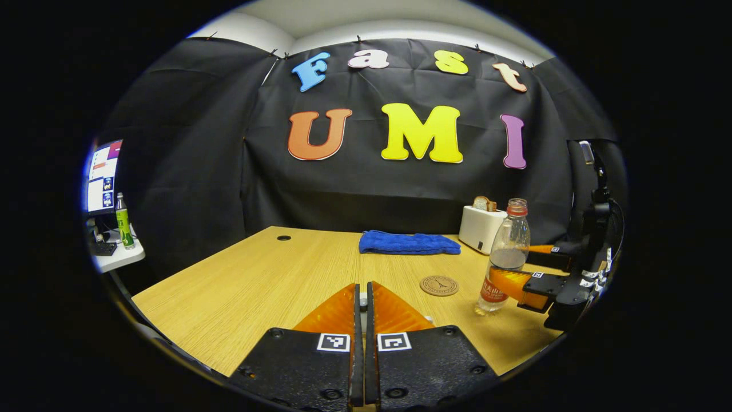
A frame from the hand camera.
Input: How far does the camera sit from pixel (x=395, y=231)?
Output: 758 millimeters
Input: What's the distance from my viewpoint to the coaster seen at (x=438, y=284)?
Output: 359 millimeters
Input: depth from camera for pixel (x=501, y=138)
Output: 594 millimeters
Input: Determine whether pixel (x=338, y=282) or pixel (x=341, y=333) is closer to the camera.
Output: pixel (x=341, y=333)
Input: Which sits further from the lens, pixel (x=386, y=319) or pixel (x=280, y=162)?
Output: pixel (x=280, y=162)
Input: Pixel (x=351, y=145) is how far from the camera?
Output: 739 millimeters
